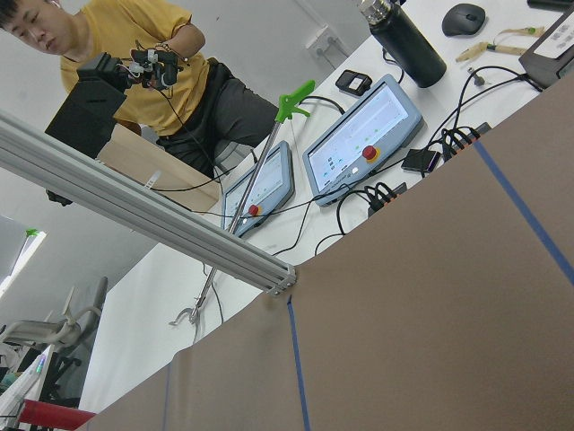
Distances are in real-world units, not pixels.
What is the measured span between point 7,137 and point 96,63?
71.3 centimetres

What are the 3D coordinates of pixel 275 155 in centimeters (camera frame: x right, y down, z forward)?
(-3.6, -16.9, 120.1)

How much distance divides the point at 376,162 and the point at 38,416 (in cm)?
124.5

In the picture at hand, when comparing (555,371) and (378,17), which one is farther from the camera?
(378,17)

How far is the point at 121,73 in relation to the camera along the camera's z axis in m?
1.132

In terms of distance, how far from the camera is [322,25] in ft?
7.647

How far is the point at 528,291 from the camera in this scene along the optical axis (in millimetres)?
457

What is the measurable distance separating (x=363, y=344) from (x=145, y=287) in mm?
1161

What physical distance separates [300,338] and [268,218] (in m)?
0.492

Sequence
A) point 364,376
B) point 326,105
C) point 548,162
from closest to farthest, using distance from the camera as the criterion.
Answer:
point 548,162, point 364,376, point 326,105

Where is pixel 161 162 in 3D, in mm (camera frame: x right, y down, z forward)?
(-406, -164, 1334)

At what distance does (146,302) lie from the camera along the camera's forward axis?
4.862 ft

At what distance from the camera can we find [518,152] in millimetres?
544

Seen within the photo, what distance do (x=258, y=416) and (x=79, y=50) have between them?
1.367 meters

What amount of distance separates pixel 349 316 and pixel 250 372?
9.08 inches

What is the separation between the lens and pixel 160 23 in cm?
147.4

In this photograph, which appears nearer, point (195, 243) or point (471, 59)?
point (195, 243)

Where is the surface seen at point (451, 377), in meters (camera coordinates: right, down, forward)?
(0.188, 0.188, 0.477)

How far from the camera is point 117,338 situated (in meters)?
1.524

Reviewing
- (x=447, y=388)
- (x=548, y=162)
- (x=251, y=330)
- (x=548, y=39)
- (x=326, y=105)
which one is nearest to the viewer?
(x=447, y=388)

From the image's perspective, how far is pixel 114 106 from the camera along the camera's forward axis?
3.776 feet

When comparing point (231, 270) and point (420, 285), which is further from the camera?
point (231, 270)

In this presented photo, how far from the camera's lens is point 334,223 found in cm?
92.2
